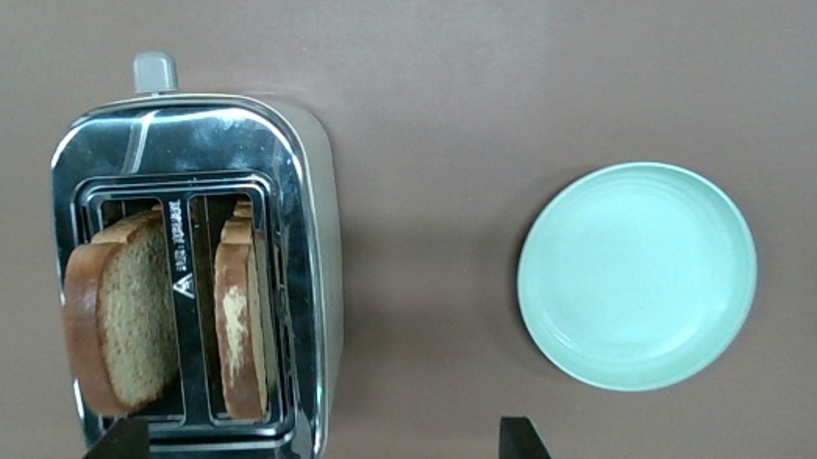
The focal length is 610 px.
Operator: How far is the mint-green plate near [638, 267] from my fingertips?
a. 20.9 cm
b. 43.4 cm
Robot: b
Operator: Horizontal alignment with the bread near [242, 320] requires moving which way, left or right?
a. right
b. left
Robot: b
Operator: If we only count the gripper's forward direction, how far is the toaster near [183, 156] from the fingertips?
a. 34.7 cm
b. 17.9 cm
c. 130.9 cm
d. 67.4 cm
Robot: b
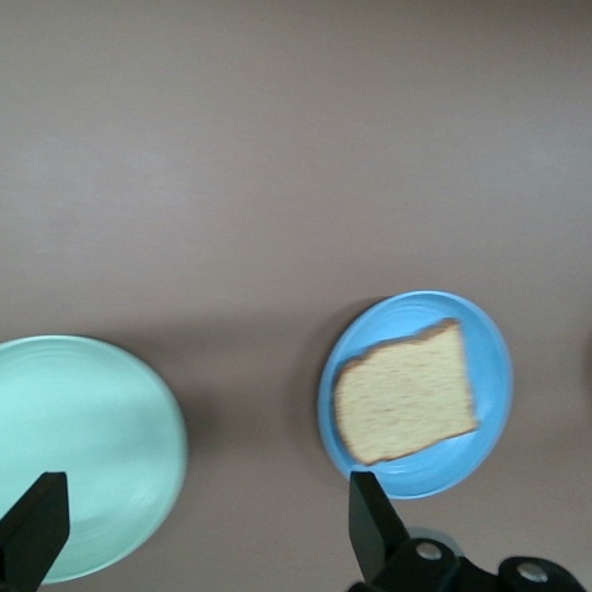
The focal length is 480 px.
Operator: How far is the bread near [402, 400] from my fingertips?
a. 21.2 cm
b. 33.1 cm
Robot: b
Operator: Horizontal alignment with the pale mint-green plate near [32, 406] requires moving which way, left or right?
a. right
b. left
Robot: b
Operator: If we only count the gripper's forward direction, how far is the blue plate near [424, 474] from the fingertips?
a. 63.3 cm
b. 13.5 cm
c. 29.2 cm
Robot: c
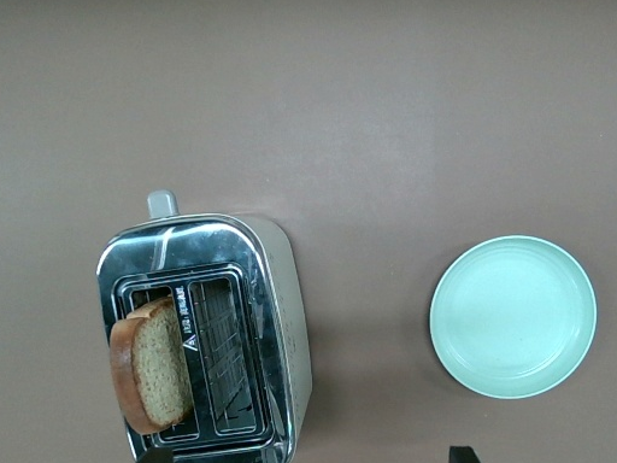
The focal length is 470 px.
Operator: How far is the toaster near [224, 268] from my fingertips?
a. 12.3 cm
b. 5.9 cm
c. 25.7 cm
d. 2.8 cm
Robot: c
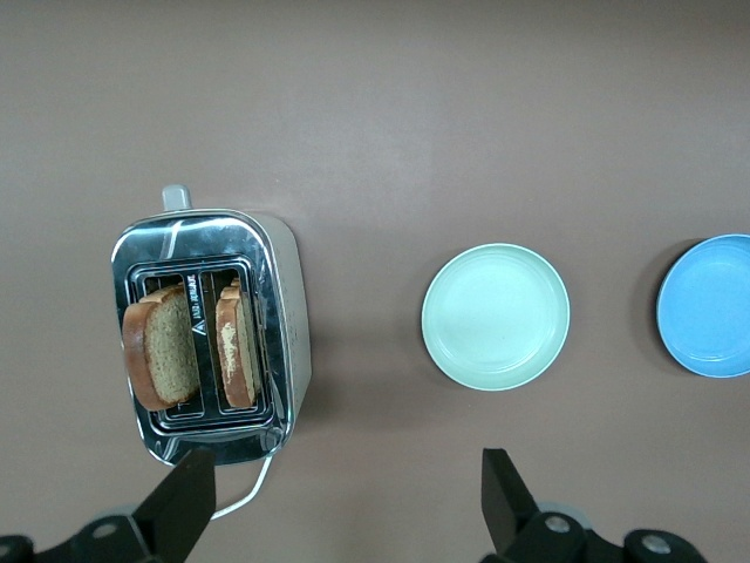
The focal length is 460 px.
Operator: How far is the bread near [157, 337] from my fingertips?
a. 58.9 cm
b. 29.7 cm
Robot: b
